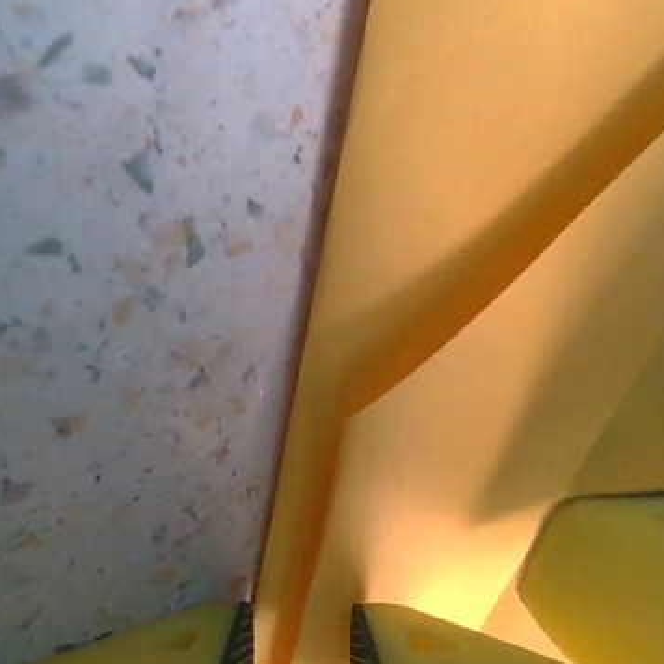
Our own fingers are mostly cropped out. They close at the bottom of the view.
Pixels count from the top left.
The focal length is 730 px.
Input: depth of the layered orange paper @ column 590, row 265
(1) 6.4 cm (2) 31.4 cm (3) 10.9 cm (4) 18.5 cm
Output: (3)
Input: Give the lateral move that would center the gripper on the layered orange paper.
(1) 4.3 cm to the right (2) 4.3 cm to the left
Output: (1)
